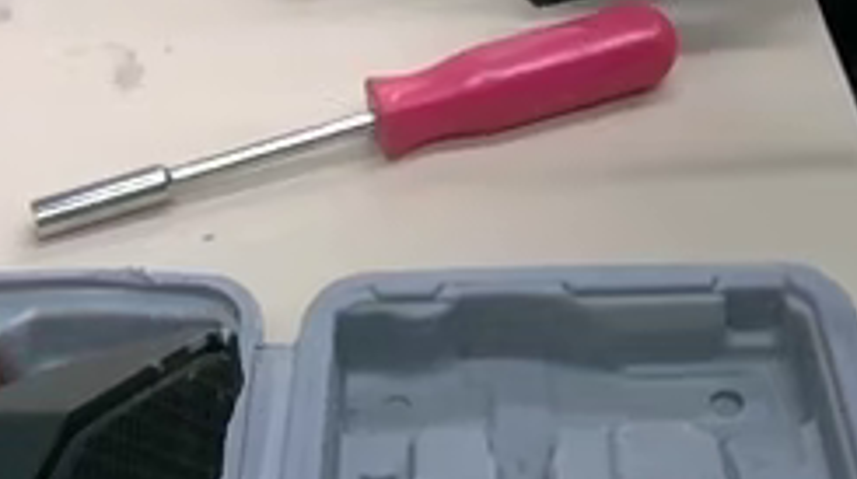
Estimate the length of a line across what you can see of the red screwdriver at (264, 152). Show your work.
Actual span ≈ 17.0 cm
Opposite edges: (32, 219), (678, 35)
Span in the image = √((678 - 32)² + (219 - 35)²) = 672 px
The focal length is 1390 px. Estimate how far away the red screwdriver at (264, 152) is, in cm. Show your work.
Distance from the camera = focal length × actual span / span in the image = 1390 × 17.0 / 672 = 35.2 cm
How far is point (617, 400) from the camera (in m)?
0.29
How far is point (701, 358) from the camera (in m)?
0.30
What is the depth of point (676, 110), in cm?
38.0
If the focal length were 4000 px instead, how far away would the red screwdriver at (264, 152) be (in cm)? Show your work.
Distance from the camera = focal length × actual span / span in the image = 4000 × 17.0 / 672 = 101.2 cm
